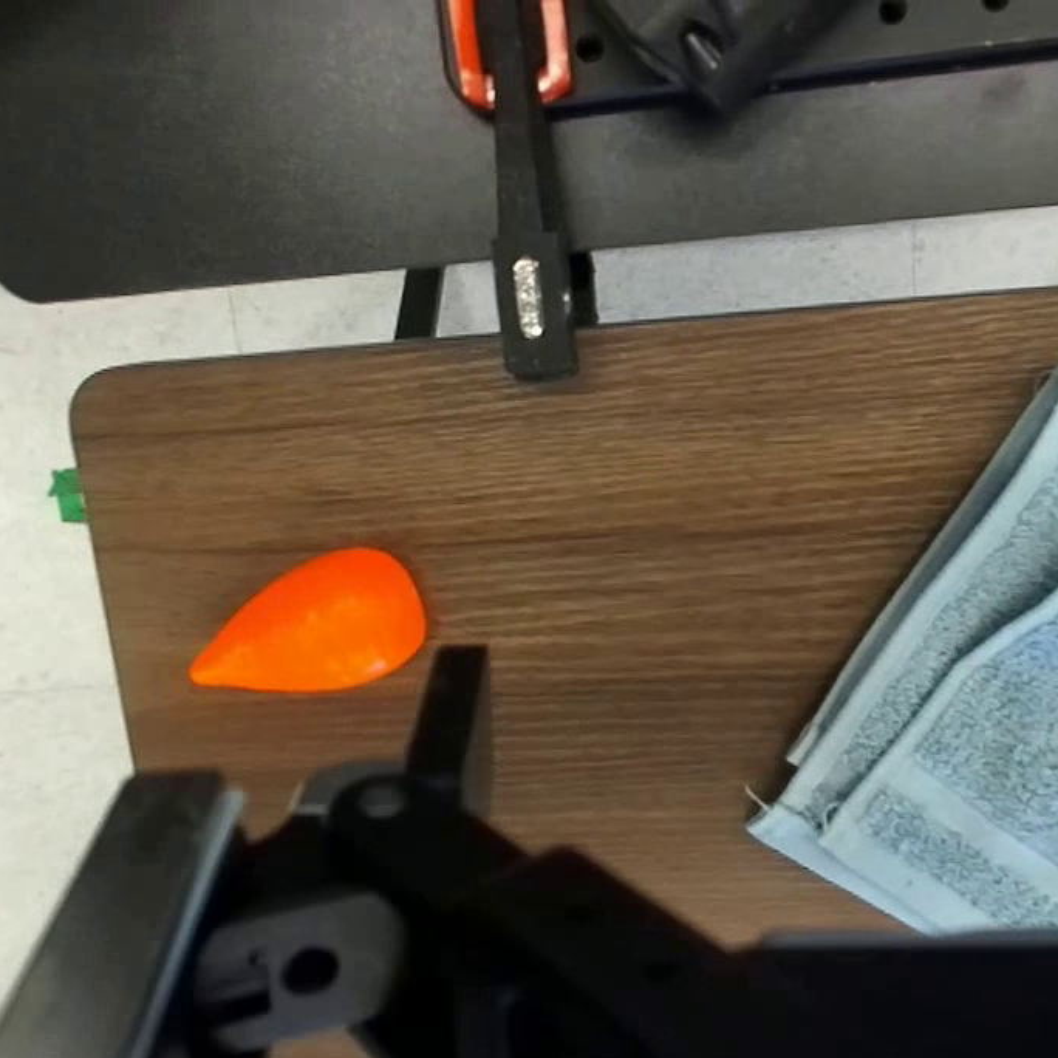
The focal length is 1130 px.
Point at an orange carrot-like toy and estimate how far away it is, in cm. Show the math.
Pixel: (320, 622)
Edges: (196, 688), (417, 586)
Size in pixels = sqrt((417 - 196)**2 + (688 - 586)**2) = 243 px
Actual size ~ 7.2 cm
Depth = focal length * actual size / size in pixels = 1130 * 7.2 / 243 = 33.5 cm
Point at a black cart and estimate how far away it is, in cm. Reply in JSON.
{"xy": [242, 169], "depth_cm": 34.8}
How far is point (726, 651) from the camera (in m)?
0.351
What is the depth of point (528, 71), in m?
0.312
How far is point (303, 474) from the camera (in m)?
0.343
